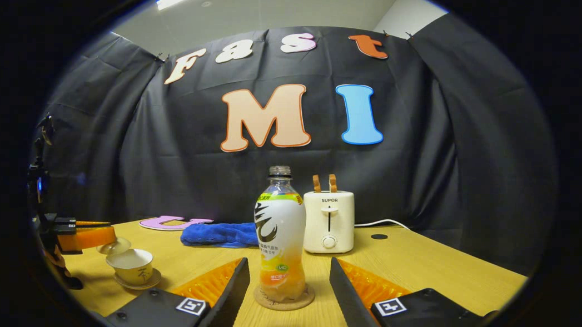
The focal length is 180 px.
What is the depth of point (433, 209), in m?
0.596
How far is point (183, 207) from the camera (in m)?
0.786
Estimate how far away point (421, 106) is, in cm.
58.3
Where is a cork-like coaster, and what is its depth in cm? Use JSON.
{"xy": [290, 304], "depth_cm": 20.3}
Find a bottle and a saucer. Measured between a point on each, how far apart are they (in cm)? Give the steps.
Bottle: pixel (280, 212), depth ≈ 19.7 cm
Saucer: pixel (157, 276), depth ≈ 19.7 cm
Difference across the image ≈ 25.8 cm
Depth difference = 19.7 - 19.7 = 0.0 cm
Total distance = √(difference across the image² + depth difference²) = √(25.8² + 0.0²) = 25.8 cm
